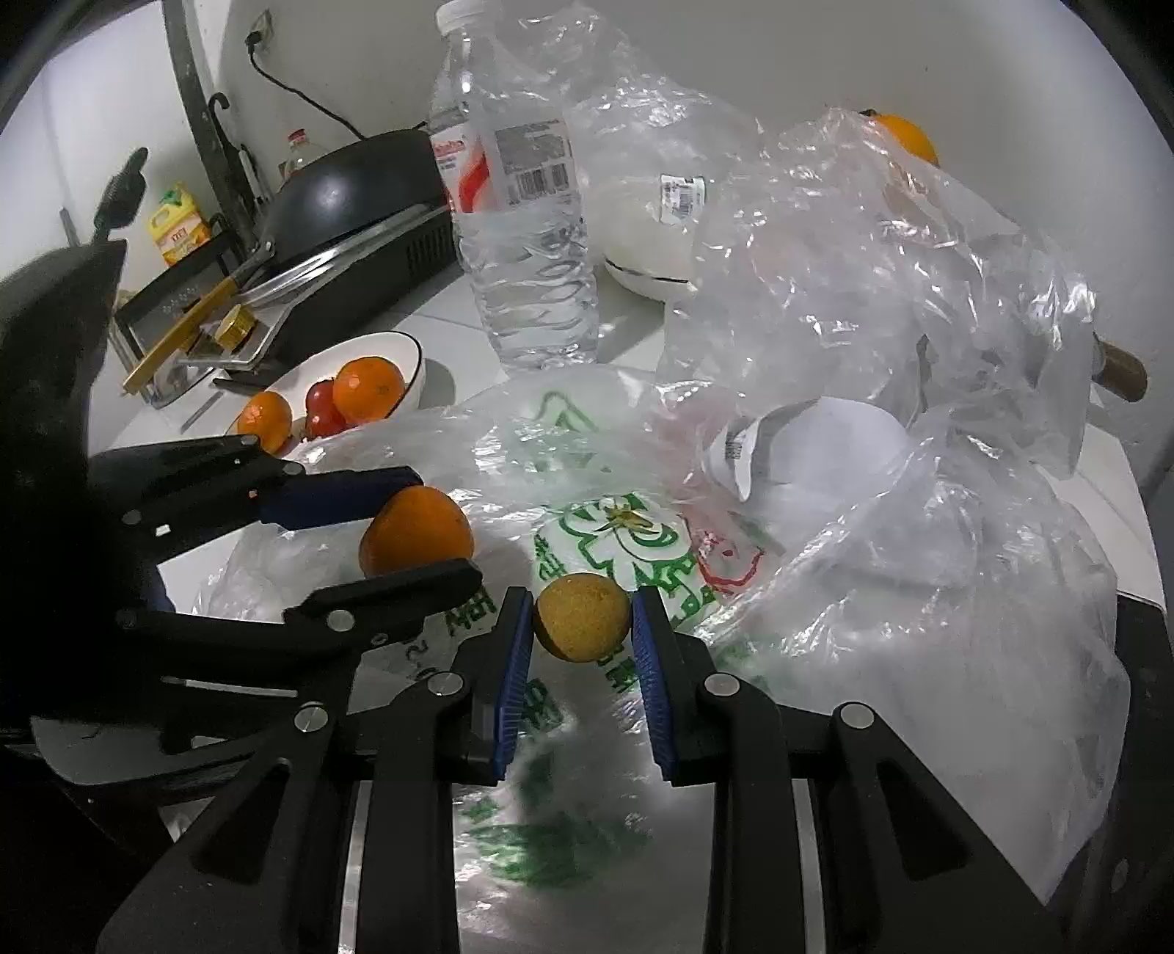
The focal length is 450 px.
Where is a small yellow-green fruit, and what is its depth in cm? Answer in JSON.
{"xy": [585, 614], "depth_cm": 11.1}
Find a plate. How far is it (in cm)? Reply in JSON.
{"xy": [401, 349], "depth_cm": 27.8}
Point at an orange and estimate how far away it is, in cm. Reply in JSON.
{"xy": [417, 528], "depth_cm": 13.5}
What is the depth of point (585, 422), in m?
0.192
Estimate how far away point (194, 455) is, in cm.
11.7
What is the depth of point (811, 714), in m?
0.069
